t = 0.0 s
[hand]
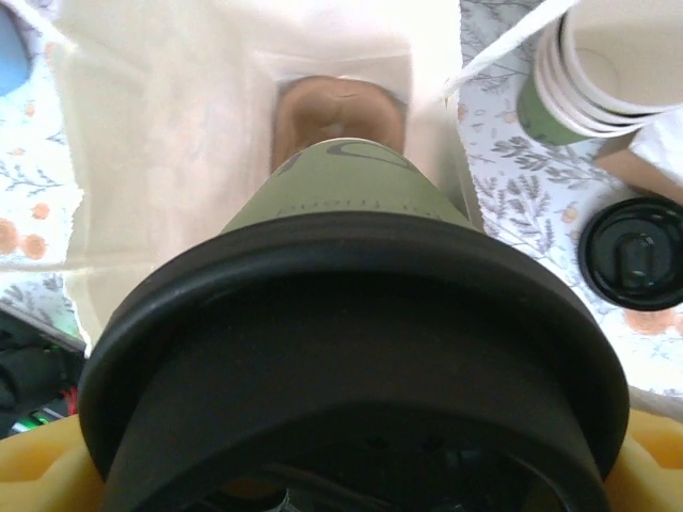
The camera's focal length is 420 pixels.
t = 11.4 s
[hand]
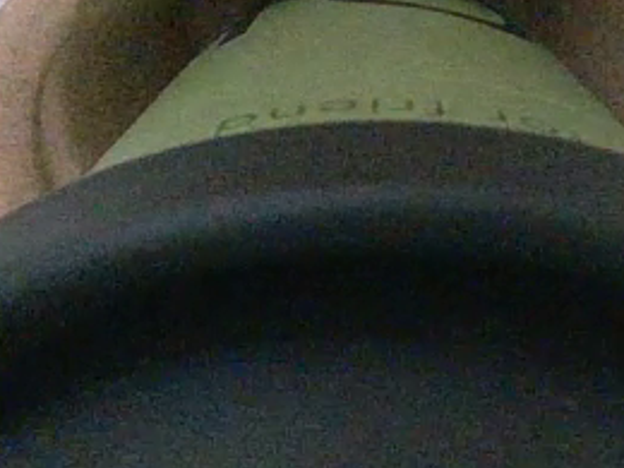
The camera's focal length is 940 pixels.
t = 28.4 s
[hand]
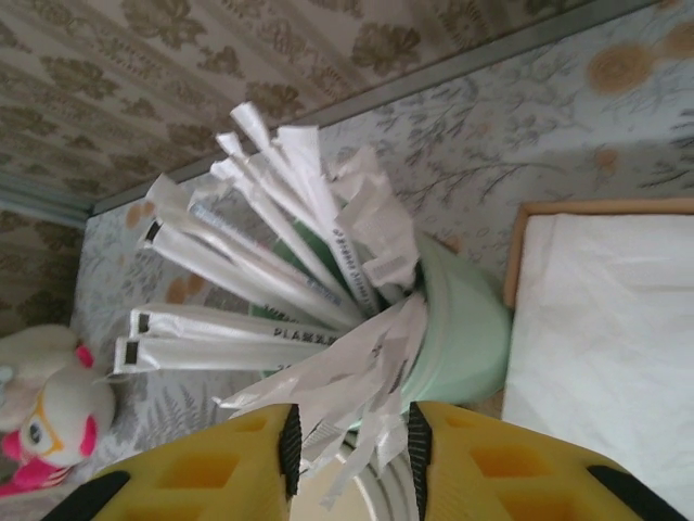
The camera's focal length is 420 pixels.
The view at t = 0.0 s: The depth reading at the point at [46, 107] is 43.0 cm.
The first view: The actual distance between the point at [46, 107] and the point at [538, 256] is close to 51.1 cm.
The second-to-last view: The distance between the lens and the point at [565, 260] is 5.6 cm.
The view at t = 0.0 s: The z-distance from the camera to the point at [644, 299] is 32.7 cm.
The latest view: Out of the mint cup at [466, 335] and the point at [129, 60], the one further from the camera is the point at [129, 60].
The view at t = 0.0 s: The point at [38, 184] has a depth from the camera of 43.7 cm.
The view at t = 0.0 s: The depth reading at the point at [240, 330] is 6.0 cm.
